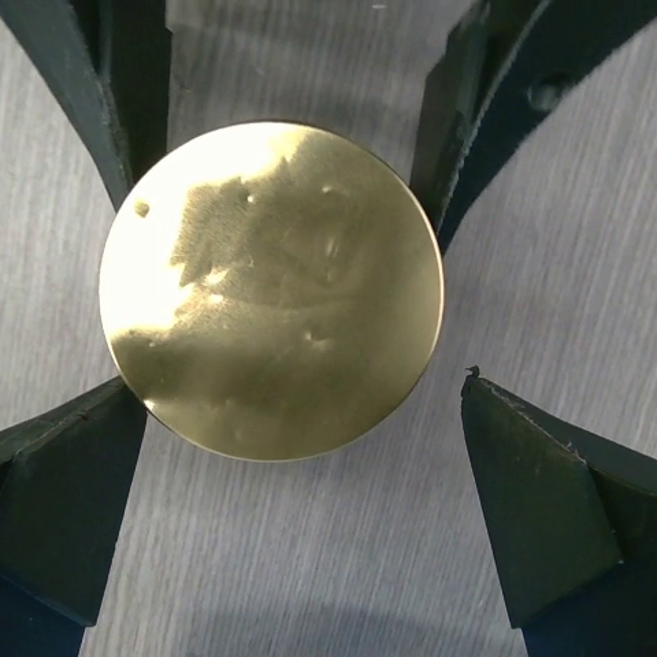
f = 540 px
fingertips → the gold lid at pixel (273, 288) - 4 centimetres
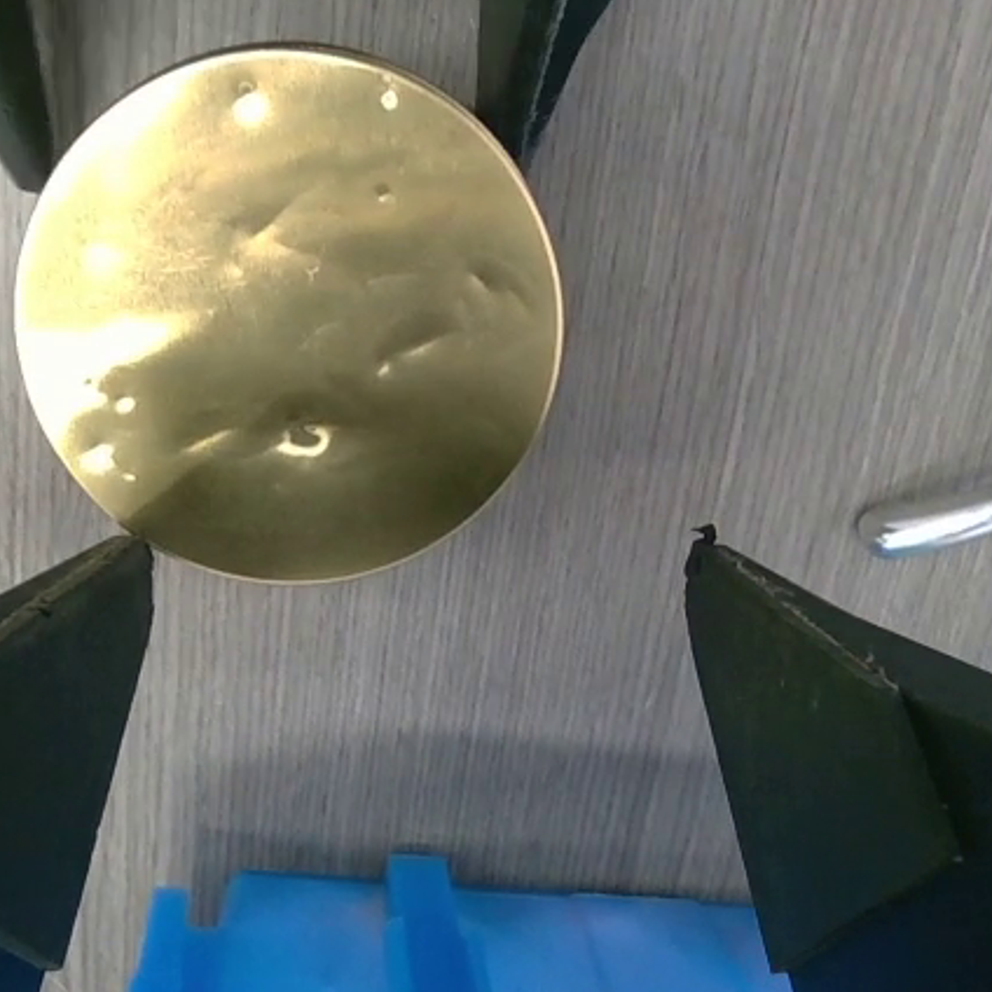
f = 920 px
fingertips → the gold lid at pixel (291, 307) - 5 centimetres
